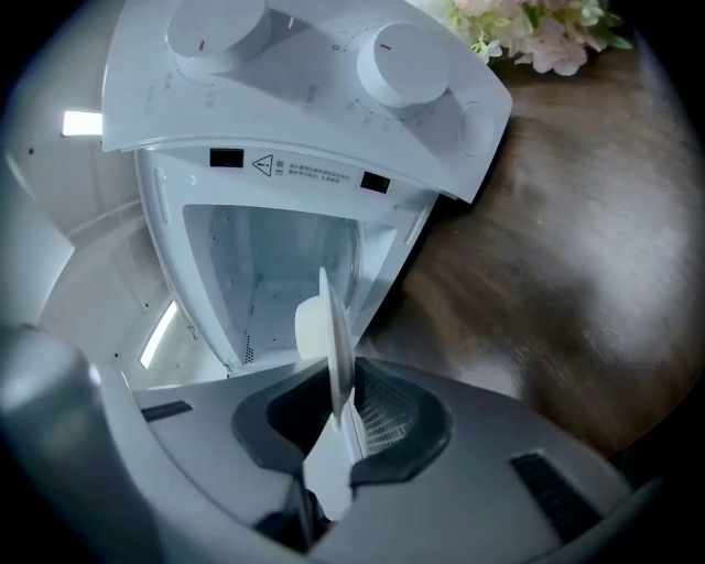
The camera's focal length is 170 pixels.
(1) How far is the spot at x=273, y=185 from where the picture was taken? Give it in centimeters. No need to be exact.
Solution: Looks like 10 centimeters.
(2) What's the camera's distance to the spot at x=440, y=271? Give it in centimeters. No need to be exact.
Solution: Maybe 16 centimeters.
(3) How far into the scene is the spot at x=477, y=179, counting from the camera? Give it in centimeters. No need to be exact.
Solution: About 10 centimeters.
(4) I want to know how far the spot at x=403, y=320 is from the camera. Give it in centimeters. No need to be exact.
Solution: 21 centimeters, roughly.
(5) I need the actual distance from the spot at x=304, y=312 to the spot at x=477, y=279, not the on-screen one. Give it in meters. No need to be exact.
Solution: Just about 0.15 meters.
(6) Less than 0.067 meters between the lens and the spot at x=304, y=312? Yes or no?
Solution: No.
